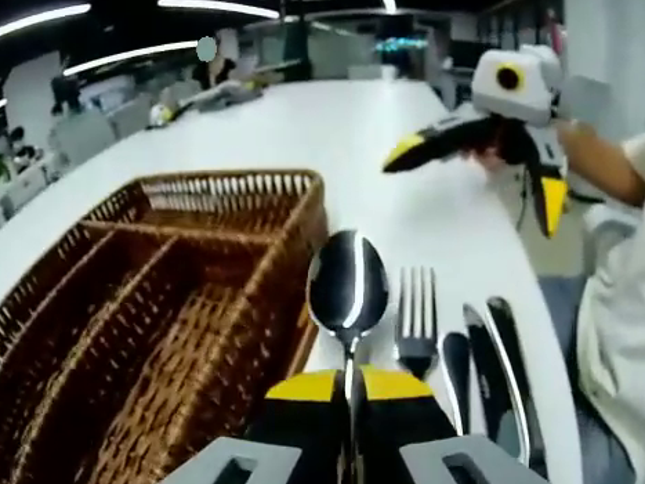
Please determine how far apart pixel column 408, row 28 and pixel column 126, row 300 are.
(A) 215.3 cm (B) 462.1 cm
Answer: B
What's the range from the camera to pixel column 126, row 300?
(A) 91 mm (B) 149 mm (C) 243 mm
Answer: B
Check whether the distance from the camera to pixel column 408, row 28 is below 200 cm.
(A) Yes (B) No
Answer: B
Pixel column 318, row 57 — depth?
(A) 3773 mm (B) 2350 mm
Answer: A
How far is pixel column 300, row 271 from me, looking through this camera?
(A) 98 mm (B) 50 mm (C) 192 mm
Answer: C
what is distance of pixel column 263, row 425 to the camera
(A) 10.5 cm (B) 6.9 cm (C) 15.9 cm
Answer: B
